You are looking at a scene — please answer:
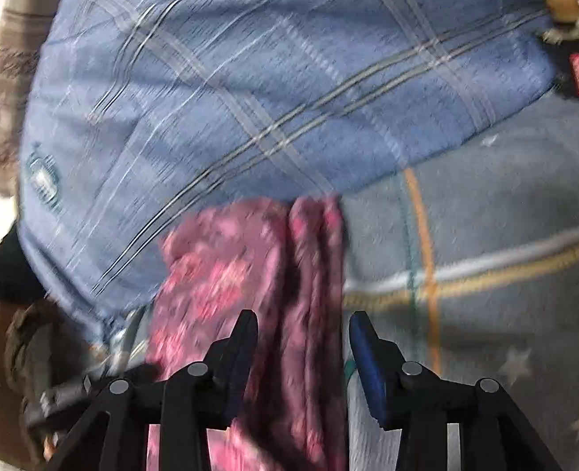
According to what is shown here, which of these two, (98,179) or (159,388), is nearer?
(159,388)

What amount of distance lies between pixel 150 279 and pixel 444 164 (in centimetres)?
41.7

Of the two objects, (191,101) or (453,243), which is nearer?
(453,243)

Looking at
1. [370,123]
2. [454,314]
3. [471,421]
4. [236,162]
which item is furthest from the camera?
[236,162]

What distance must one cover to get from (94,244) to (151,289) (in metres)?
0.131

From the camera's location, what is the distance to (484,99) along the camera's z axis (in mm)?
149

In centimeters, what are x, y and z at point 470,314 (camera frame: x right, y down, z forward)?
(9.5, 4.1, 11.5)

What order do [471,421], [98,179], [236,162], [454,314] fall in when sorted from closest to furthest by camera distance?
[471,421]
[454,314]
[236,162]
[98,179]

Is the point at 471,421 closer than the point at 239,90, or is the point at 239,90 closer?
the point at 471,421

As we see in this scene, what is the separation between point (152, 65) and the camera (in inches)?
7.19

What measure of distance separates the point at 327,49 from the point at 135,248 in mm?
350

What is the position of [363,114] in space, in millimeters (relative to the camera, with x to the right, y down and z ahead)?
(53, -89, 180)

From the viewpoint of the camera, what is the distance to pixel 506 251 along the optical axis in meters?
0.117

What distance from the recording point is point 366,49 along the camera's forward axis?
0.148m

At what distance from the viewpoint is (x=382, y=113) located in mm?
176

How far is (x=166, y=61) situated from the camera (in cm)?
17.9

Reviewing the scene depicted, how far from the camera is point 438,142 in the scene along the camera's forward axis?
0.573 ft

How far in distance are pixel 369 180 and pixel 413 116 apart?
6.3 centimetres

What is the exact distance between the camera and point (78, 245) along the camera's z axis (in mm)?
394

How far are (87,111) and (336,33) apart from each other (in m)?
0.280

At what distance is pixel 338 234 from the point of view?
203 mm

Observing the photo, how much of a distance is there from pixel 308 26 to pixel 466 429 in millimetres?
228

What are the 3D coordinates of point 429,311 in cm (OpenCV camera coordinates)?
(7.7, 4.1, 13.2)
